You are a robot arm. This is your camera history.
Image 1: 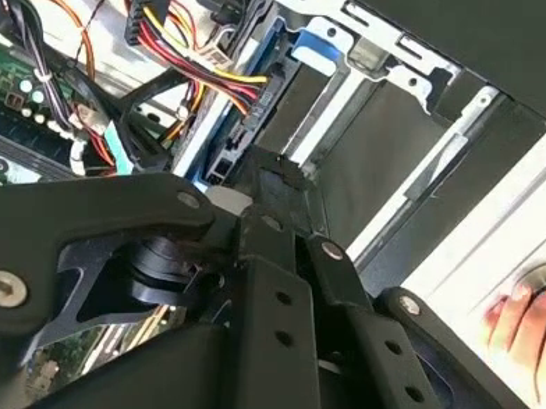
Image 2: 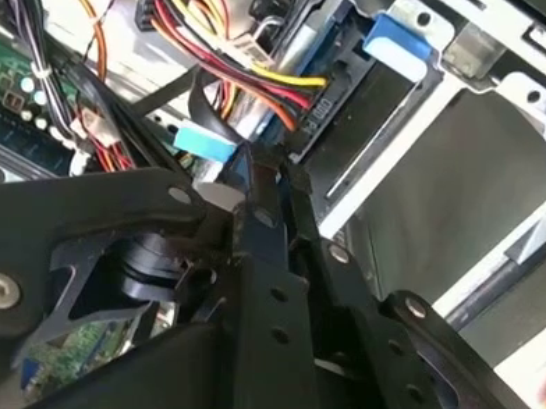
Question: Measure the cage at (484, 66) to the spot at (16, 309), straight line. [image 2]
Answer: 0.134 m.

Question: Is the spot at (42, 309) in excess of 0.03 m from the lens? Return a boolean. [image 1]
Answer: True

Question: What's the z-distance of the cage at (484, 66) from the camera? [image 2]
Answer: 0.154 m.

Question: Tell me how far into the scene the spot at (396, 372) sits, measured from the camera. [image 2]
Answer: 0.088 m.

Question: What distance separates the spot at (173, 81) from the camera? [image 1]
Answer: 0.322 m.

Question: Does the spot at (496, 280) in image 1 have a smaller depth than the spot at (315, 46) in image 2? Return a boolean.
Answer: False

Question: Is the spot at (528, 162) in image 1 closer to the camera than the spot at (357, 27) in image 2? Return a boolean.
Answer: False

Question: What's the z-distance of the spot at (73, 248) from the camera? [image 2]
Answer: 0.087 m.

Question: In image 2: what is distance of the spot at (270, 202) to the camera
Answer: 0.128 m.

